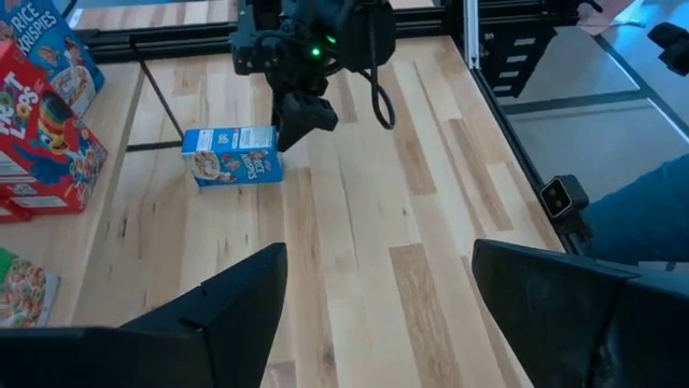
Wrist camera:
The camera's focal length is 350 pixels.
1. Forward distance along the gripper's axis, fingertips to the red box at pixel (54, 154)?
17.4 centimeters from the fingertips.
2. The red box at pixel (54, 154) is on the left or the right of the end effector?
Left!
